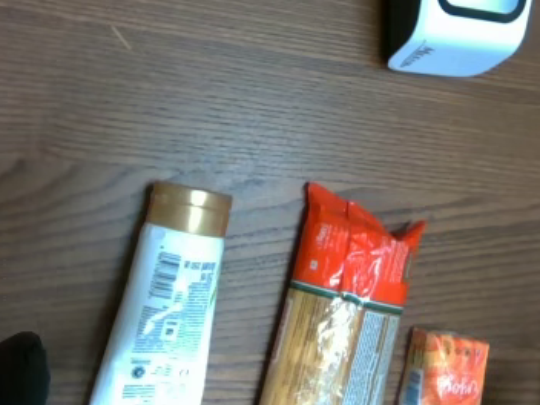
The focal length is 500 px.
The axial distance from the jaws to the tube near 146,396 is 132 mm.
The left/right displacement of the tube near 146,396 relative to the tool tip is 90 mm to the left.
